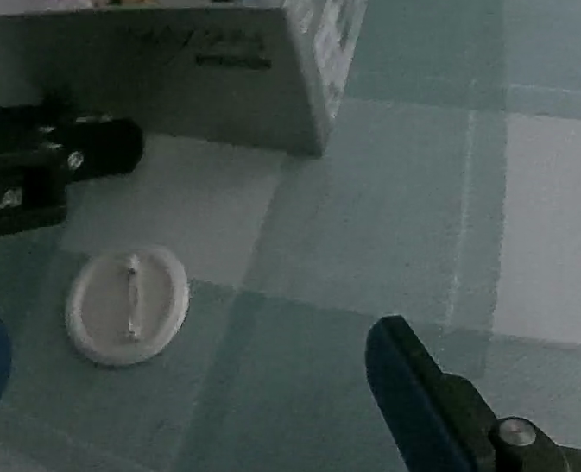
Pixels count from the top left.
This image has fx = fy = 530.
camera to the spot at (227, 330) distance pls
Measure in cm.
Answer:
15.2
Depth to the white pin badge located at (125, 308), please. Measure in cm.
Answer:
16.0
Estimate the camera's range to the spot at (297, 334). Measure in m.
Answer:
0.149
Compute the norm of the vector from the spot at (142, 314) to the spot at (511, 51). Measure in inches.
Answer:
6.2
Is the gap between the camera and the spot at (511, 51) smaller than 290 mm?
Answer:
Yes
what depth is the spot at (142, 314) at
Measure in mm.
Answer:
159
